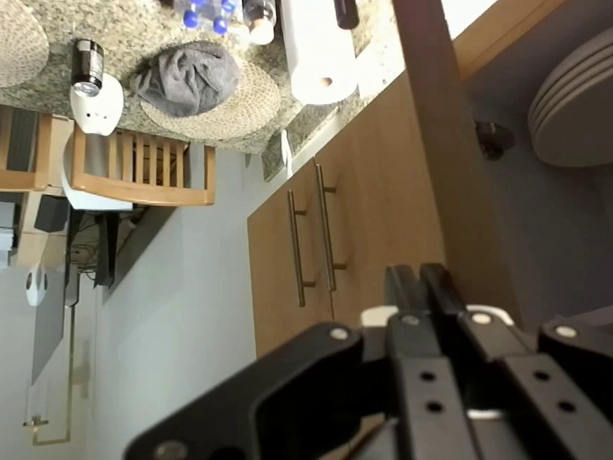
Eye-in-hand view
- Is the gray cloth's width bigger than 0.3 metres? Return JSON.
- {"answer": false}
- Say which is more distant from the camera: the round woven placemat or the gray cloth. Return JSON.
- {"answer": "round woven placemat"}
